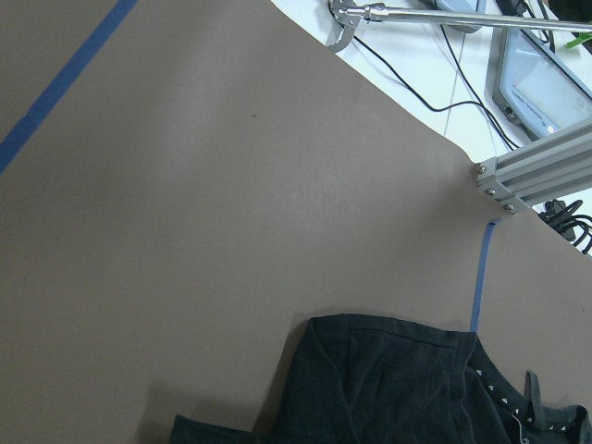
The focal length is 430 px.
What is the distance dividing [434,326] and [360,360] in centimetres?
9.6

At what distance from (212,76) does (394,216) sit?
200 mm

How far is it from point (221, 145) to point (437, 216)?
227 millimetres

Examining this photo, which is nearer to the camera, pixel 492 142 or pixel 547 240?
pixel 547 240

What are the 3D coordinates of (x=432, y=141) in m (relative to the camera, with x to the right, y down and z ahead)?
(0.143, -0.088, 0.453)

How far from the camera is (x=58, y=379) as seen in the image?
0.234 m

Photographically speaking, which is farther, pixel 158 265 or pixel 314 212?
pixel 314 212

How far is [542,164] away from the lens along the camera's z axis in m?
0.410

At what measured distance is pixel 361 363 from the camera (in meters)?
0.327

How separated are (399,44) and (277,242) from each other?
17.98 inches

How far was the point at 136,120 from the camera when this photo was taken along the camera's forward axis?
0.295 metres

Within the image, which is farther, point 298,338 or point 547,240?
point 547,240

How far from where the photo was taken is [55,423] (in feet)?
0.749

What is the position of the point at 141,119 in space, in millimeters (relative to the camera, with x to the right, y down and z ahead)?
(-107, -72, 297)

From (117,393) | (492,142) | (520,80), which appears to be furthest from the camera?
(520,80)

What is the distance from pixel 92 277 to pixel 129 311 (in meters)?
0.029

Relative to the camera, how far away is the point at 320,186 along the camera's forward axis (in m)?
0.362

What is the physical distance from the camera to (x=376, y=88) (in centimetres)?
43.1

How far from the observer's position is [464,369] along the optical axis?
38.2 centimetres

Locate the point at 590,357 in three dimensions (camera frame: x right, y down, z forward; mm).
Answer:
(345, 156, 502)

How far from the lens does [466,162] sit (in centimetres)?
47.2

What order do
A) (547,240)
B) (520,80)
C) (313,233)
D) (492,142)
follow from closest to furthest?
(313,233) → (547,240) → (492,142) → (520,80)

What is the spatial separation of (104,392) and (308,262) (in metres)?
0.165
